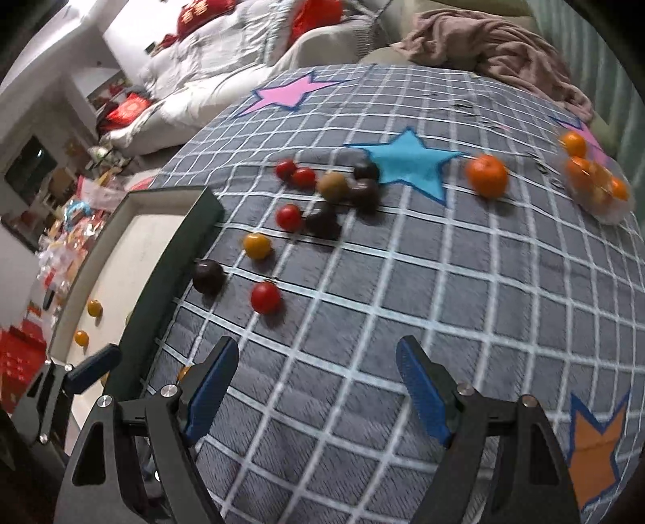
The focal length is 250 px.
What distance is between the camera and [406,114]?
0.26 meters

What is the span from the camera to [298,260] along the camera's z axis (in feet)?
0.62

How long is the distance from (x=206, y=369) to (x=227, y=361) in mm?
15

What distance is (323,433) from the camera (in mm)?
127

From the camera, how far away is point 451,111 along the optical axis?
0.24 metres

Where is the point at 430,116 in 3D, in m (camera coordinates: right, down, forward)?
(0.146, -0.204, 0.245)

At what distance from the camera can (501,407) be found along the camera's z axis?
0.194 feet

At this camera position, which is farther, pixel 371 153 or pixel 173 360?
pixel 371 153

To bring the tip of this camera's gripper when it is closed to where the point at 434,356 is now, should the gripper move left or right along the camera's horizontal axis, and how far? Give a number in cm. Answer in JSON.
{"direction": "right", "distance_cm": 7.0}

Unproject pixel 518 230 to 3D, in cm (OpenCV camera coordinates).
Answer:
(16.4, -3.7, 15.0)

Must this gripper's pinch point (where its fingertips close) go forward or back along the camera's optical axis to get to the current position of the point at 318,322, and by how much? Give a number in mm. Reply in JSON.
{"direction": "forward", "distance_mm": 32}

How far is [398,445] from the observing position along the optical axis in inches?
4.42

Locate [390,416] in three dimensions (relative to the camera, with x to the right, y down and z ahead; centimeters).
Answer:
(4.3, 8.1, 12.2)

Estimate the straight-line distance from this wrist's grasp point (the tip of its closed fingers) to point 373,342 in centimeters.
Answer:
3.9

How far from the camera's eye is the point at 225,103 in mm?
970

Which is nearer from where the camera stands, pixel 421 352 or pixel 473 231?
pixel 421 352

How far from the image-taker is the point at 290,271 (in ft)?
0.61

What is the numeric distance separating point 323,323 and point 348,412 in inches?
2.35

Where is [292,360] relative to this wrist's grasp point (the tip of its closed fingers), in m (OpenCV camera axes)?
(-0.016, 0.018, 0.024)

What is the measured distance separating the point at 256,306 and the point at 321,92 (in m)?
0.39

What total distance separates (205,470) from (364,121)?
0.39 m

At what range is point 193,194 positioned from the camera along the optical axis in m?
0.23

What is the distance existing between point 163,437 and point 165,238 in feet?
0.83

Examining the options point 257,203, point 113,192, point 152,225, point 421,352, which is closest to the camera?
point 421,352

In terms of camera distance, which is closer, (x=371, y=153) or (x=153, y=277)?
(x=153, y=277)

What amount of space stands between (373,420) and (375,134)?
0.28 metres

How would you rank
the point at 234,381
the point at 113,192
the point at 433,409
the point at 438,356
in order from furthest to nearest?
the point at 113,192
the point at 234,381
the point at 438,356
the point at 433,409
